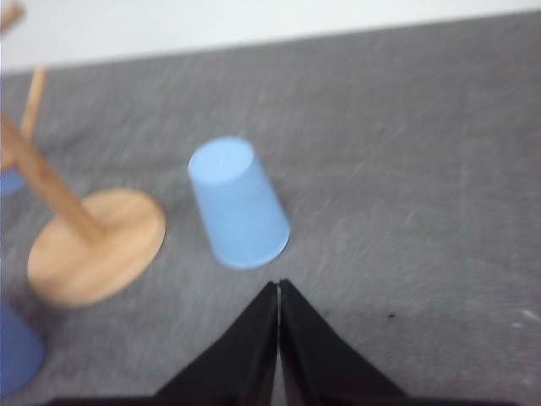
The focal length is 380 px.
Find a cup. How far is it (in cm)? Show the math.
Position in the image: (245, 220)
Edges: (217, 139), (259, 265)
Span in the image = √((259 - 217)² + (265 - 139)²) = 133 px
Actual span ≈ 12.6 cm
Depth = focal length × actual span / span in the image = 380 × 12.6 / 133 = 36.0 cm
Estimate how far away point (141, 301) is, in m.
0.369
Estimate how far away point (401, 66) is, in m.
0.563
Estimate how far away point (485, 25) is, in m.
0.599
